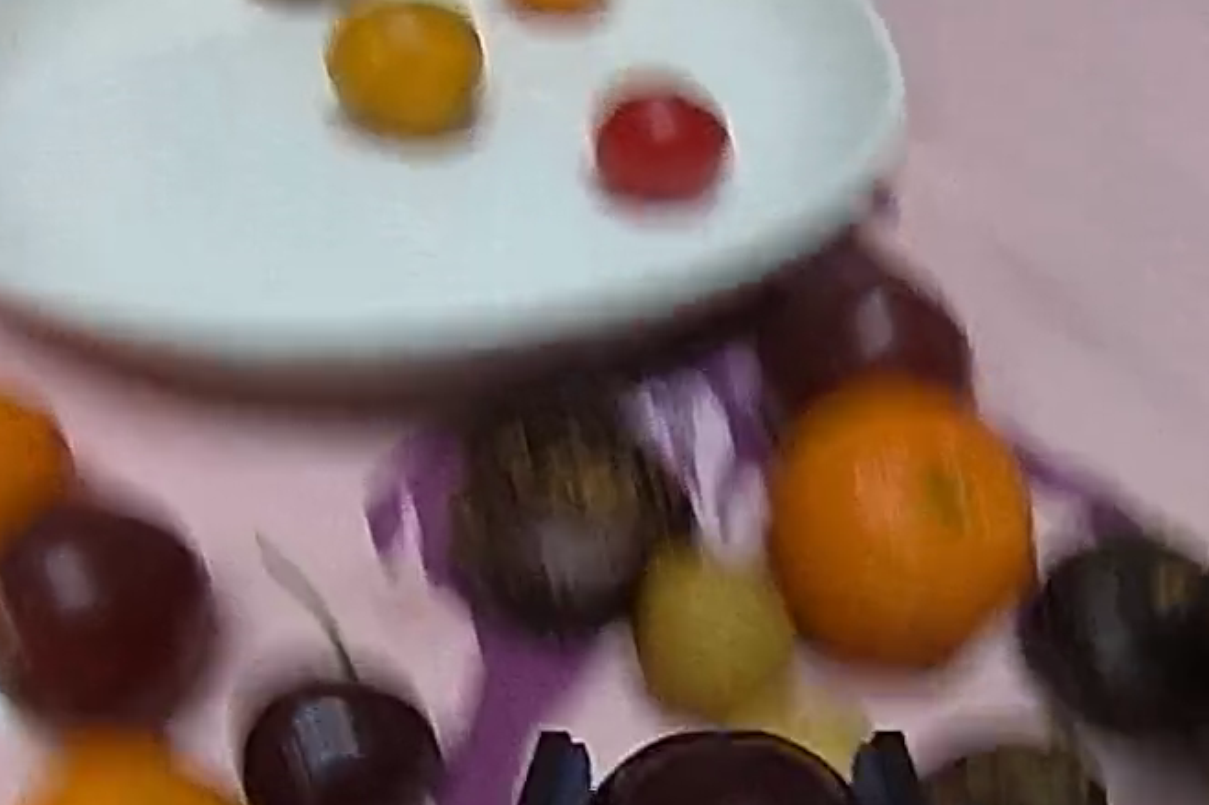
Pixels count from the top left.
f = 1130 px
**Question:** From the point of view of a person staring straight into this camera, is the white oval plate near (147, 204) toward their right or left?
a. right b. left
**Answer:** a

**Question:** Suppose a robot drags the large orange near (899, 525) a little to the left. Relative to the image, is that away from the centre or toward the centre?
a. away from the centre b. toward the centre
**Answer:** b

